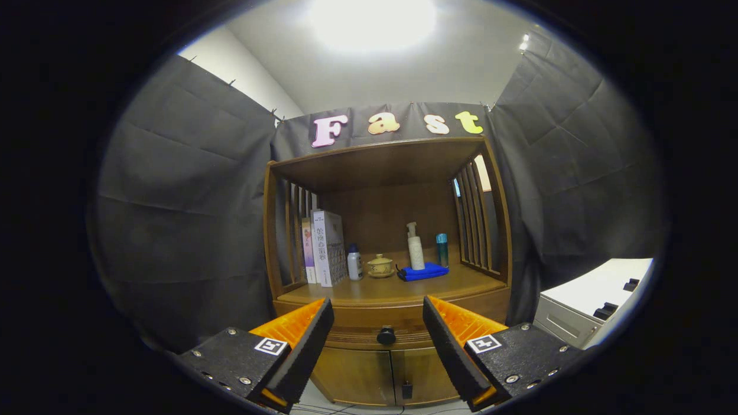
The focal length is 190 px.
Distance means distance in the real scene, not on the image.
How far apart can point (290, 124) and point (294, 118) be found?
0.266 ft

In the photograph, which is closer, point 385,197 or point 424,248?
point 424,248

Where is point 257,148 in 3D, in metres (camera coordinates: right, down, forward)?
(-0.783, -0.484, 1.137)

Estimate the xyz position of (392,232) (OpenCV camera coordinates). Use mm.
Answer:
(84, 106, 698)

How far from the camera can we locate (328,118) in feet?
4.63

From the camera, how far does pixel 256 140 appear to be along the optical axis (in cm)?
114.8

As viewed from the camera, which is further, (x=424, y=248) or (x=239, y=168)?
(x=239, y=168)

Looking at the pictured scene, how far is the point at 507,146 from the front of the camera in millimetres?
1095

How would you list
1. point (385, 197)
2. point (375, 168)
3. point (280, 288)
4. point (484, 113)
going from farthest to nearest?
point (484, 113)
point (385, 197)
point (375, 168)
point (280, 288)

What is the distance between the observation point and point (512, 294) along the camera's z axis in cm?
86.6

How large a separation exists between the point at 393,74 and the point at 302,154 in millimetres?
1760

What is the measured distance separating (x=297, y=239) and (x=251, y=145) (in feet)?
3.30

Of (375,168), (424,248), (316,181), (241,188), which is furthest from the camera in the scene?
(241,188)

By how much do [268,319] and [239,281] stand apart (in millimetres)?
292

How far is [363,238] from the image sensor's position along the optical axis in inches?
27.89

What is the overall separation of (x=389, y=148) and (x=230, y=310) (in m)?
1.01

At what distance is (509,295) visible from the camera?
0.928 feet

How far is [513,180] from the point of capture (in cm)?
102.5

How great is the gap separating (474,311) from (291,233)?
1.651 feet

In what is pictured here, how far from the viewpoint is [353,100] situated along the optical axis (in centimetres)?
229.7

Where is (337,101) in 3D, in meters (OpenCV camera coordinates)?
(-0.465, -1.743, 2.341)

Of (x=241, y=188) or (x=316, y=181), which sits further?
(x=241, y=188)

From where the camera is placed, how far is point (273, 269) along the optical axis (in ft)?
1.28
